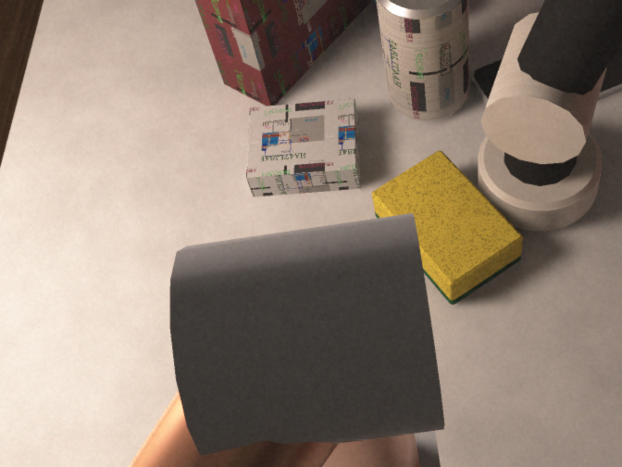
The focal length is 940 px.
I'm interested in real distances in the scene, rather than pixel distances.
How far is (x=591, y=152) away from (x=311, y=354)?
0.496 metres

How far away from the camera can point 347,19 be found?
31.79 inches

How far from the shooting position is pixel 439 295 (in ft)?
2.186

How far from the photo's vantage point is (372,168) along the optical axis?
733 millimetres

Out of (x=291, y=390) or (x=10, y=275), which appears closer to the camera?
(x=291, y=390)

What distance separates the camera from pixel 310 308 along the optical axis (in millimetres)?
224

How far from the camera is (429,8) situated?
64.5 centimetres

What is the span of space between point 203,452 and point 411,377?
57mm

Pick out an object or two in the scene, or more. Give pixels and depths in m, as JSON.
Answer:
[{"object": "sponge", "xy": [451, 226], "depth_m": 0.658}, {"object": "box", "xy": [304, 148], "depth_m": 0.717}]

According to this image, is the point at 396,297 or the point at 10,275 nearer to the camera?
the point at 396,297

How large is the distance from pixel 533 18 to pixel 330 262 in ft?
1.396

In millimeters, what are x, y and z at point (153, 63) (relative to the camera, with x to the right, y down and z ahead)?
(-137, -148, 826)

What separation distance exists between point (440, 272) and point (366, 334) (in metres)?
0.426

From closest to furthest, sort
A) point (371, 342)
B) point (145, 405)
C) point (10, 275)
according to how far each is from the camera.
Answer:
1. point (371, 342)
2. point (145, 405)
3. point (10, 275)

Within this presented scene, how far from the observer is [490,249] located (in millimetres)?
644

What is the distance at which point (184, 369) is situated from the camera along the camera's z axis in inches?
8.89

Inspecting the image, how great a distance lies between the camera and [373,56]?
79.2 centimetres

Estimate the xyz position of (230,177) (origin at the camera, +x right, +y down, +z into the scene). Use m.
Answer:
(-0.063, -0.044, 0.748)
